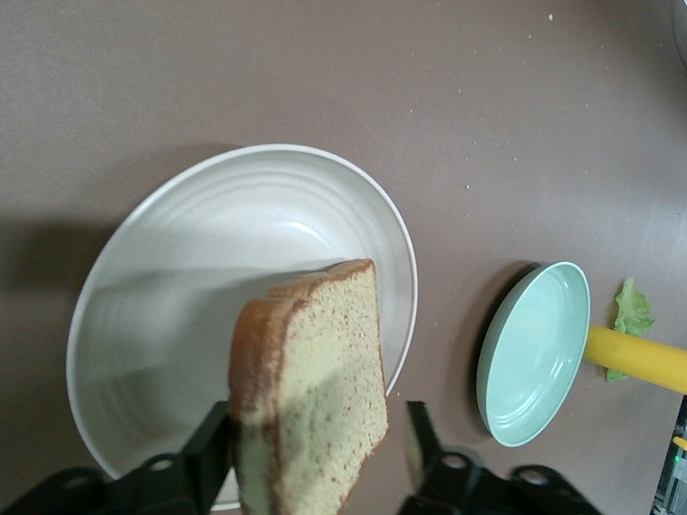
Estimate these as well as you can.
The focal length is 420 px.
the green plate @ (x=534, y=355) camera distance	0.48 m
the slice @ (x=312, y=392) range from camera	0.15 m
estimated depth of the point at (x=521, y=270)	0.43 m
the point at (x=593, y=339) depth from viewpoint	0.55 m
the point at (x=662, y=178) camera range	0.65 m
